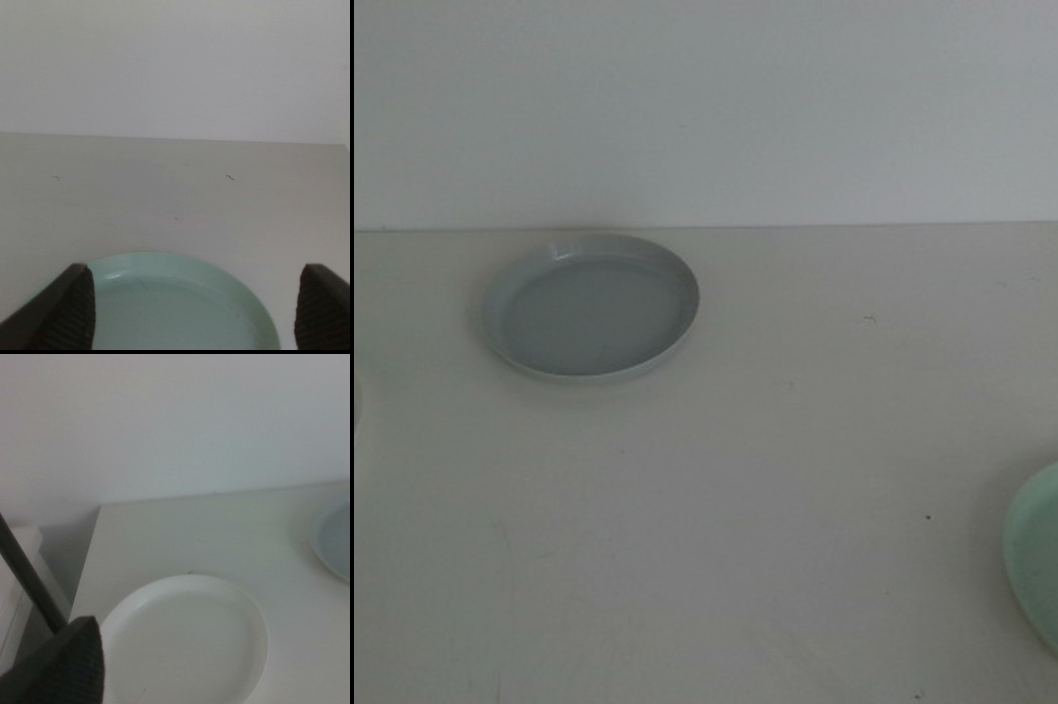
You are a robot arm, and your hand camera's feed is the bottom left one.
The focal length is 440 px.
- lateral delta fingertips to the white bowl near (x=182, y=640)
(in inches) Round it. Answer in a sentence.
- The left/right displacement of the white bowl near (x=182, y=640) relative to the tool tip is 2 inches to the left.
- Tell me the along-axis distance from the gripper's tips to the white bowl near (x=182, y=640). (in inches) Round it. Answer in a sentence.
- Ignoring sideways offset, the white bowl near (x=182, y=640) is ahead of the fingertips along the gripper's axis by 12 inches.
